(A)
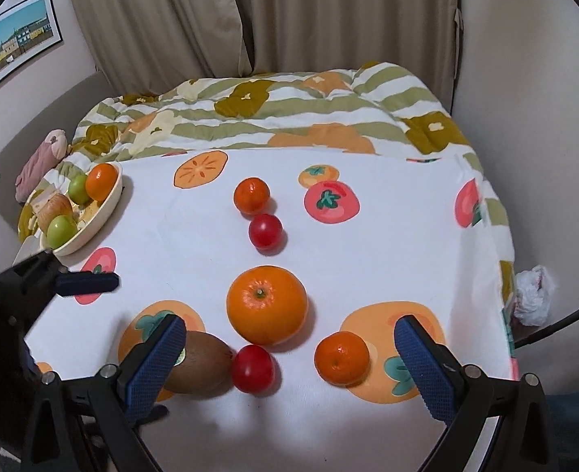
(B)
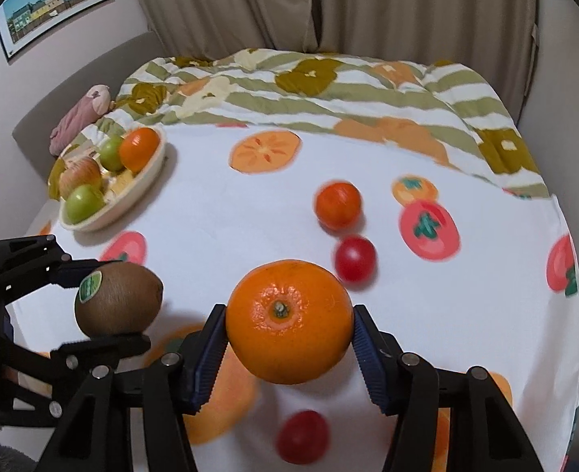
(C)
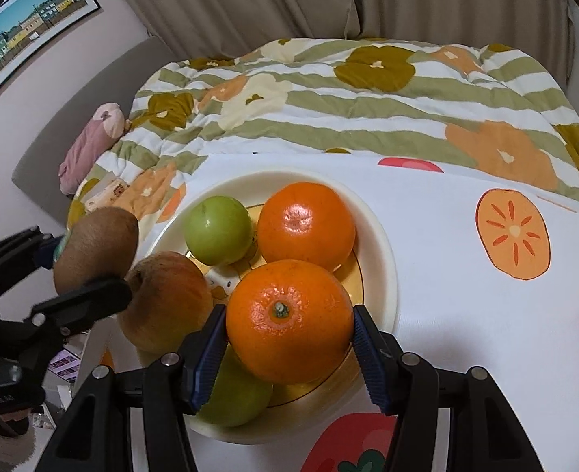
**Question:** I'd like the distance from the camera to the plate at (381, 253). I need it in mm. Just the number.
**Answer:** 137

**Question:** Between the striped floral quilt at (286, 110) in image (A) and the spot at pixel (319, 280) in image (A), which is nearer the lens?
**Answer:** spot at pixel (319, 280) in image (A)

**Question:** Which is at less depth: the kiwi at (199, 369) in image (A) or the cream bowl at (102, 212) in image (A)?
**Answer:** kiwi

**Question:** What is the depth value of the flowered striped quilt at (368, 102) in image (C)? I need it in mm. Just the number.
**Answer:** 545

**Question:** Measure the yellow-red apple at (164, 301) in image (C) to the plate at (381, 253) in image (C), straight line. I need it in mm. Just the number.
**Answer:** 129

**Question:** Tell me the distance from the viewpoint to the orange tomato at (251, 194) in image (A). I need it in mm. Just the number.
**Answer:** 239

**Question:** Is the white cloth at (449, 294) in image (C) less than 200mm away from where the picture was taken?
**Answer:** Yes

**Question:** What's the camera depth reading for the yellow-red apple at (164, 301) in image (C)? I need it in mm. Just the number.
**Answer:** 129

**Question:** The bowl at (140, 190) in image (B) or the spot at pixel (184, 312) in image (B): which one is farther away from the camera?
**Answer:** bowl at (140, 190) in image (B)

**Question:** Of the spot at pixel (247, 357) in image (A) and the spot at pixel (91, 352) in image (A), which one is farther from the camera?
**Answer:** spot at pixel (91, 352) in image (A)

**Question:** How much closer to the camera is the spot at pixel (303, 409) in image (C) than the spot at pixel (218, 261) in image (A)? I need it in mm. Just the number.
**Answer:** 119

